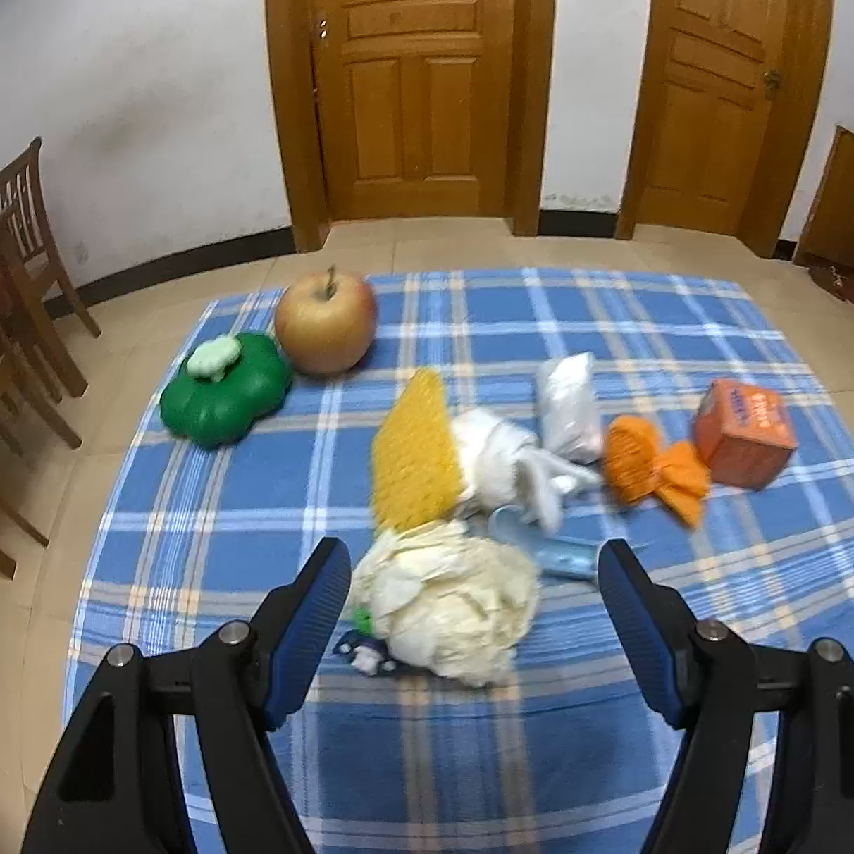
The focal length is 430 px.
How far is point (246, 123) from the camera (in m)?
1.095
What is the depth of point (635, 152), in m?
1.402
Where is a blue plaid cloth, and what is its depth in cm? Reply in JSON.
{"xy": [427, 778], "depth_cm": 13.0}
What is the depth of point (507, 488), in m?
0.182
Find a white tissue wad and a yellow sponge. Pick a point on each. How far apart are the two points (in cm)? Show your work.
White tissue wad: pixel (568, 416), depth ≈ 22.1 cm
Yellow sponge: pixel (415, 470), depth ≈ 18.5 cm
Offset in the image plane ≈ 7.7 cm
Depth offset = 22.1 − 18.5 = 3.6 cm
Straight-line distance = √(offset in the image plane² + depth offset²) = √(7.7² + 3.6²) = 8.5 cm
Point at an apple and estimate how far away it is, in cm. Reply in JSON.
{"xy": [325, 317], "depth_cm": 24.2}
